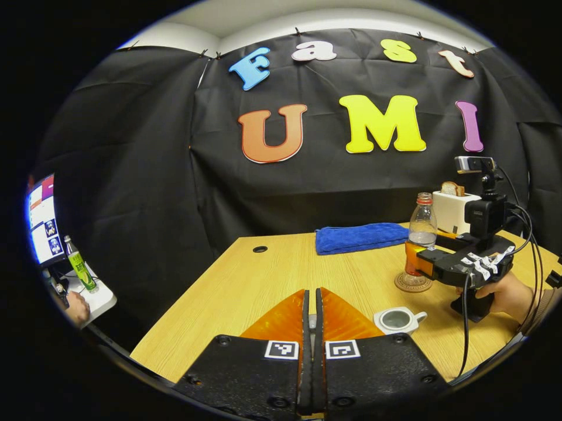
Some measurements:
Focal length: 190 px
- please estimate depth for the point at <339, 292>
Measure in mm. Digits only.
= 342
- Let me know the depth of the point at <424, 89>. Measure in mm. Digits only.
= 468
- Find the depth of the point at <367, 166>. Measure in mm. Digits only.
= 636
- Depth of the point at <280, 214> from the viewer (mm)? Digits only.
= 762
